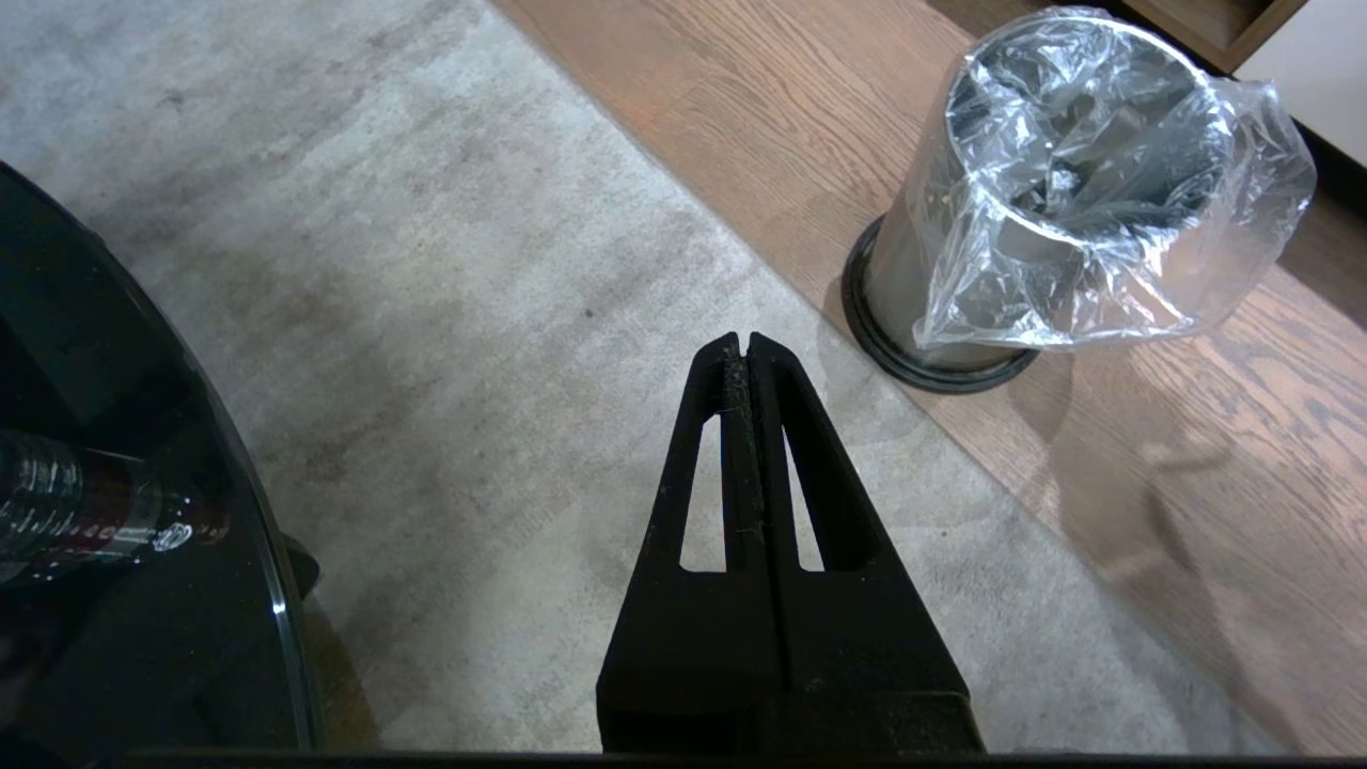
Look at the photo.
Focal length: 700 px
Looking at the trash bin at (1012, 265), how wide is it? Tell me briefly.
The breadth of the trash bin at (1012, 265) is about 23.4 centimeters.
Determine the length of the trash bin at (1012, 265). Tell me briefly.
End to end, the trash bin at (1012, 265) spans about 34.5 centimeters.
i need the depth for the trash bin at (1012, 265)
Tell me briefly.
The camera is separated from the trash bin at (1012, 265) by 46.5 centimeters.
